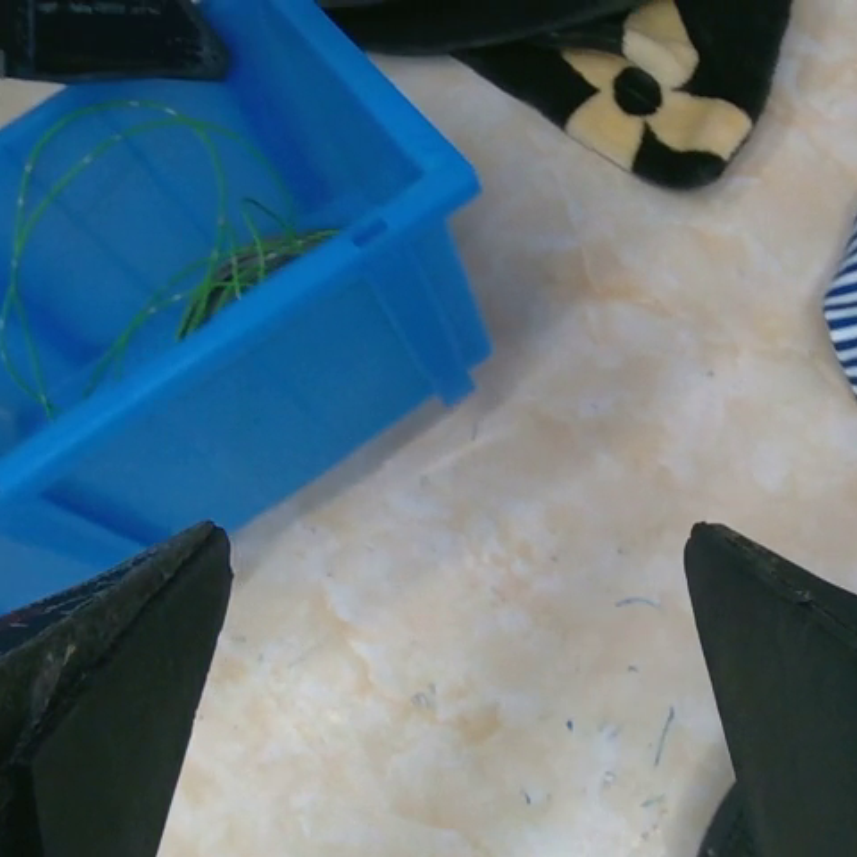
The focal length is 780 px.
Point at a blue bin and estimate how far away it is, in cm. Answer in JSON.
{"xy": [232, 411], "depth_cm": 25.2}
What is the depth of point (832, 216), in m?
0.364
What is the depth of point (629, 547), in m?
0.338
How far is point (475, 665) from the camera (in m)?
0.332
